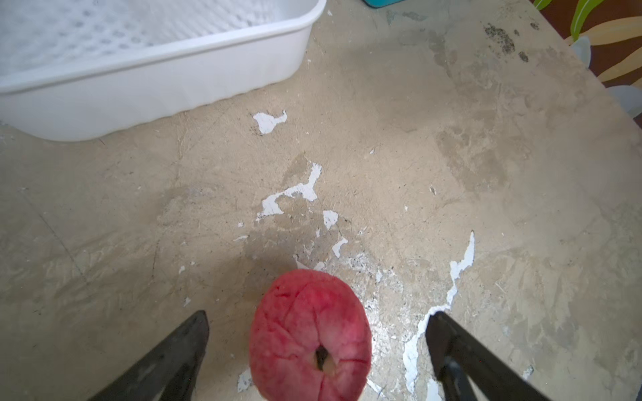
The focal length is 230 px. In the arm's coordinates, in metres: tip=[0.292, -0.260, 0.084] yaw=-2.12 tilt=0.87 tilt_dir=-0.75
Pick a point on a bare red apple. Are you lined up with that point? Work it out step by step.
Bare red apple: pixel (310, 338)
Spot straight below the gripper: (316, 323)
Error right in the image ≈ -0.001 m
Error up in the image ≈ -0.005 m
Image right, in the arm's axes = (cos(yaw), sin(yaw)) = (cos(-2.12), sin(-2.12)) = (-0.522, -0.853)
Image up, in the arm's axes = (-sin(yaw), cos(yaw)) = (0.853, -0.522)
Move = error right · image right + error up · image up = -0.001 · (-0.522, -0.853) + (-0.005) · (0.853, -0.522) = (-0.004, 0.003) m
New position = tip + move = (0.292, -0.260) + (-0.004, 0.003) = (0.288, -0.257) m
Distance to move = √((-0.004)² + 0.003²) = 0.005 m
Lined up (within 0.02 m)? 0.005 < 0.02, so yes
